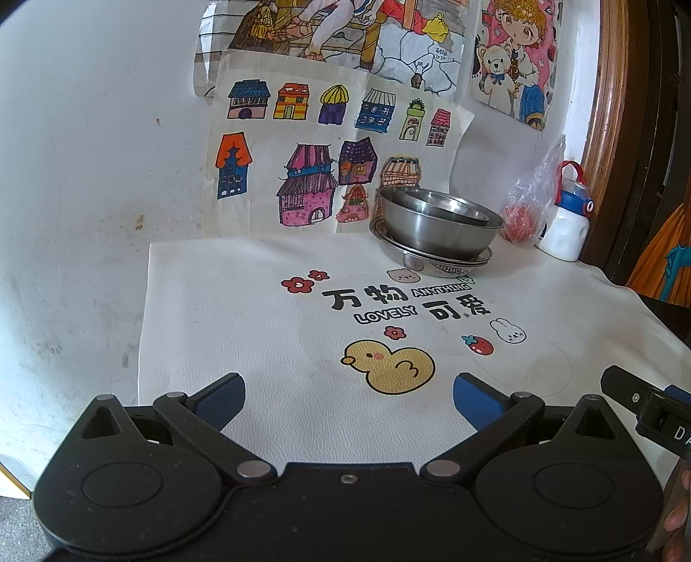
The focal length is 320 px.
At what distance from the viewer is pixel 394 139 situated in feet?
1.394

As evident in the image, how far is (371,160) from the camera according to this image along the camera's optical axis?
1.403ft

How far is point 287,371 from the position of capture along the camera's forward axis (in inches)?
8.75

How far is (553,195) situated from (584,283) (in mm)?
171

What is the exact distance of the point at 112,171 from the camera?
0.280m

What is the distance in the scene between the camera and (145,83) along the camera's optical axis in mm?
245

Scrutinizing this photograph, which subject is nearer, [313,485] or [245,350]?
[313,485]

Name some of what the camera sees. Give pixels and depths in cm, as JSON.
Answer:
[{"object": "cartoon-printed table cover", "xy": [389, 311], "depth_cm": 30.8}]

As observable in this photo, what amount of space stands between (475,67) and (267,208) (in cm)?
40.5

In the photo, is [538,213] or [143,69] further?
[538,213]

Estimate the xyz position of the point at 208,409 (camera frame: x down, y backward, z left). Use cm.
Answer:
(4.0, -10.3, 5.0)

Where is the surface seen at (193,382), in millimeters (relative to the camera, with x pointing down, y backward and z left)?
(58, -196, 105)

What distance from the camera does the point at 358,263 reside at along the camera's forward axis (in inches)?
15.16

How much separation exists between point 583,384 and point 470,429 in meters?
0.152

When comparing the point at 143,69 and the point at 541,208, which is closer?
the point at 143,69

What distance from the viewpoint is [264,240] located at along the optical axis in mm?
397

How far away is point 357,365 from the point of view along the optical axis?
0.240m

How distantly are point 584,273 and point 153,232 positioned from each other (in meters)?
0.732
